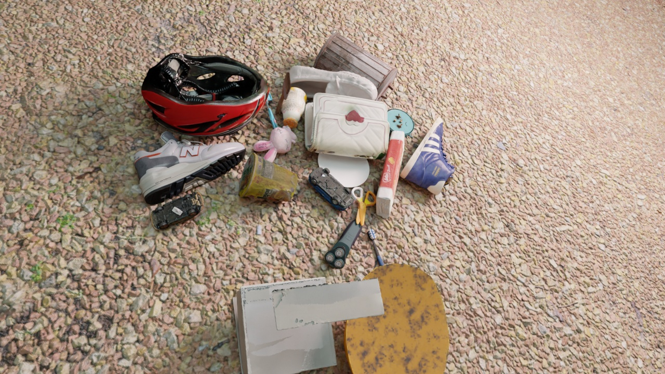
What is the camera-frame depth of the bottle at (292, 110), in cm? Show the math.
Opposite edges: (300, 88), (286, 125)
Physical size across the line of sight ≈ 10.0 cm
Size in the image = √((300 − 286)² + (125 − 88)²) = 40 px
Focal length ≈ 480 px
Depth = focal length × physical size / size in the image = 480 × 10.0 / 40 = 120.0 cm
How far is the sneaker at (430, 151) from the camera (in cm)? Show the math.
Opposite edges: (440, 117), (400, 177)
Physical size across the line of sight ≈ 18.8 cm
Size in the image = √((440 − 400)² + (177 − 117)²) = 72 px
Depth = focal length × physical size / size in the image = 480 × 18.8 / 72 = 125.3 cm
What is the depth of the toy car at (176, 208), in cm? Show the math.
Opposite edges: (151, 221), (202, 200)
Physical size across the line of sight ≈ 11.3 cm
Size in the image = √((202 − 151)² + (221 − 200)²) = 55 px
Depth = focal length × physical size / size in the image = 480 × 11.3 / 55 = 98.6 cm
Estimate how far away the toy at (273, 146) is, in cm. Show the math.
Opposite edges: (255, 151), (288, 126)
Physical size across the line of sight ≈ 9.8 cm
Size in the image = √((288 − 255)² + (151 − 126)²) = 41 px
Depth = focal length × physical size / size in the image = 480 × 9.8 / 41 = 114.7 cm
